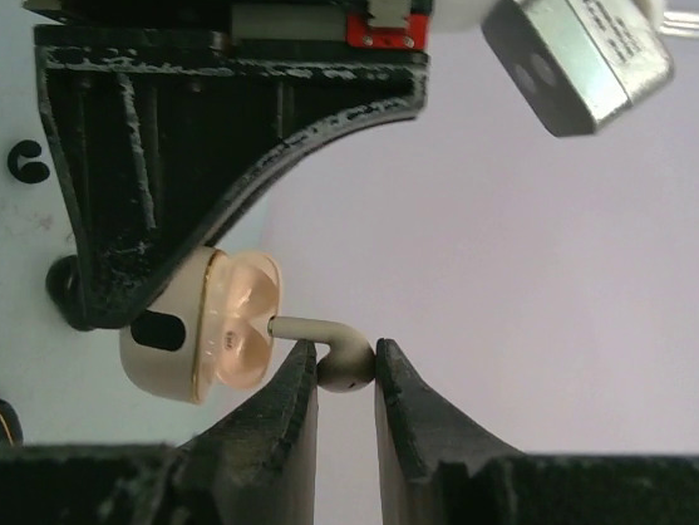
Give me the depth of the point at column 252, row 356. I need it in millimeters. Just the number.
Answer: 197
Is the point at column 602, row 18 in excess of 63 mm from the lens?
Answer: yes
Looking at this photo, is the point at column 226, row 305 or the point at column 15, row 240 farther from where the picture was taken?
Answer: point at column 15, row 240
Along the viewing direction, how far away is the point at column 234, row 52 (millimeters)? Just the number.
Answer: 133
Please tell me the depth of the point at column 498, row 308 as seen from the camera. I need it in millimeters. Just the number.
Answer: 766
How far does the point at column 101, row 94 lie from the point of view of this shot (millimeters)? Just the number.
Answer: 145
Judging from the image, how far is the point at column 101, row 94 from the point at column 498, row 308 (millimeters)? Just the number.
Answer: 689
